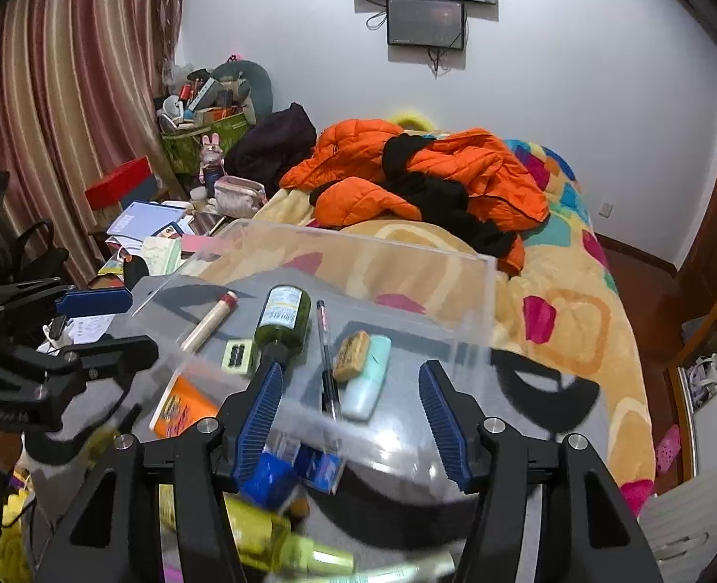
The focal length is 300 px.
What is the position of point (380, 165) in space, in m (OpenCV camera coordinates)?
(0.053, -0.303, 0.672)

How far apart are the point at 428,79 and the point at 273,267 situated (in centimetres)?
157.3

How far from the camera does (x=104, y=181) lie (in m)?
0.740

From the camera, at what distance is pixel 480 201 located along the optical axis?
1.976 ft

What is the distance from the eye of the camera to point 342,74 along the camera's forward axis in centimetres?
139.6

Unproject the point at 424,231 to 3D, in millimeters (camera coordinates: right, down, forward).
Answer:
(111, -101, 488)

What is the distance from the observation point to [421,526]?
0.479 feet

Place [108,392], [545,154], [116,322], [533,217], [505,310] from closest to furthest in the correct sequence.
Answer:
1. [108,392]
2. [116,322]
3. [505,310]
4. [533,217]
5. [545,154]

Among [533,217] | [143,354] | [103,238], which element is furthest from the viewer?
[103,238]

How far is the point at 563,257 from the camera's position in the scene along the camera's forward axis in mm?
531

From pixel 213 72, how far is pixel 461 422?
220.4 centimetres

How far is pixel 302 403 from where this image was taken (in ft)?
0.710

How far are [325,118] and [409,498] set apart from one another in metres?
1.904

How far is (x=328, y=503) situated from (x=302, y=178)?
2.460 feet

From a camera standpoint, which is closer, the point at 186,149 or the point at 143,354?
the point at 143,354

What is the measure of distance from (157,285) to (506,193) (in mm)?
736

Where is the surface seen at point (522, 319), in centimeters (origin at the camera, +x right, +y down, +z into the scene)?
(28.9, 4.8, 47.0)

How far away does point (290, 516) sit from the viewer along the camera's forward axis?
15.3 cm

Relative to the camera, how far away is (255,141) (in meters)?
0.878

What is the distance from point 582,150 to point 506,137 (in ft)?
1.603

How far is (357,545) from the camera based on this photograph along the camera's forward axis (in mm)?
139

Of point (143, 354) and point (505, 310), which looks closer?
point (143, 354)

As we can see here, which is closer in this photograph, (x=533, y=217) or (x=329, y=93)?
(x=533, y=217)
